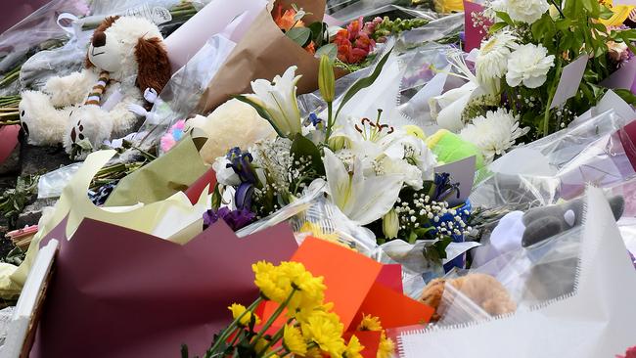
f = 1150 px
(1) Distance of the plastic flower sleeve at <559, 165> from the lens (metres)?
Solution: 1.76 metres.
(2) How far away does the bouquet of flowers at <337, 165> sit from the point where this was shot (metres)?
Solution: 1.57 metres.
